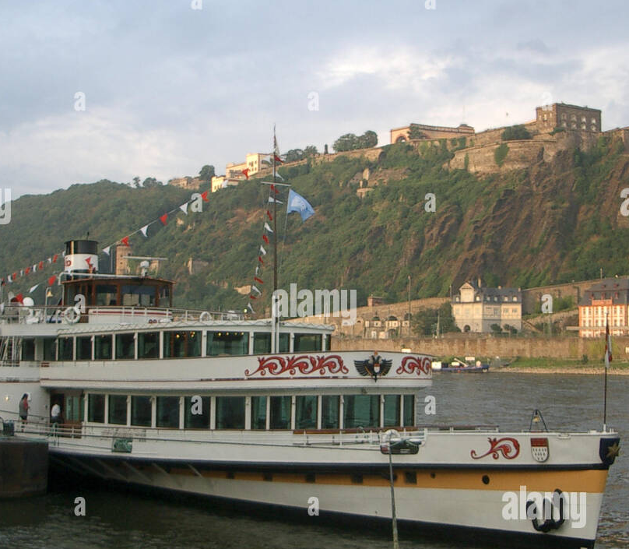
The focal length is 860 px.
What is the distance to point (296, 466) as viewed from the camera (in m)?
19.4

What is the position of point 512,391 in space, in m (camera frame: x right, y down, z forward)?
(16.61, 9.80, 71.83)

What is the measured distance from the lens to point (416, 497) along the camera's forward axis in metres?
18.6

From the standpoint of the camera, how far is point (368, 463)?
18657 mm

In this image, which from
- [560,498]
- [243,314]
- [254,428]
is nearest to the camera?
[560,498]

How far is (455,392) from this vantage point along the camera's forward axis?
71950mm

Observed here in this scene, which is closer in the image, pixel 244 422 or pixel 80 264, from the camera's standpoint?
pixel 244 422

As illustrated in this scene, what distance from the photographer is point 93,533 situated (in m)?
20.2

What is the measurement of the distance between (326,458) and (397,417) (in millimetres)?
2780

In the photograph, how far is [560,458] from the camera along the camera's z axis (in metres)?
17.3

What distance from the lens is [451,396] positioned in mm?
66278

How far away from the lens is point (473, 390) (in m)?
73.5

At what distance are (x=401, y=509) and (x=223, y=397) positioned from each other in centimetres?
544

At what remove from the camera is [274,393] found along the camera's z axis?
20636 mm

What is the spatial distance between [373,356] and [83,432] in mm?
9482

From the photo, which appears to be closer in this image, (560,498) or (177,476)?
(560,498)

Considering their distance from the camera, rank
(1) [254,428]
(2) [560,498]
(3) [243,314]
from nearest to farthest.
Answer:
(2) [560,498]
(1) [254,428]
(3) [243,314]

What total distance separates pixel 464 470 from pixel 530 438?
1.56 m

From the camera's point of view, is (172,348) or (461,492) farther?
(172,348)

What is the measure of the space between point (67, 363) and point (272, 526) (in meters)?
8.61

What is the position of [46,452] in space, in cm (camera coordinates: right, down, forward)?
(-736, 487, 2340)

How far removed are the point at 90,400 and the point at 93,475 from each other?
2143 millimetres

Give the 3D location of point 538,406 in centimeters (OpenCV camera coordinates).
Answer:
(1474, 872, 5634)
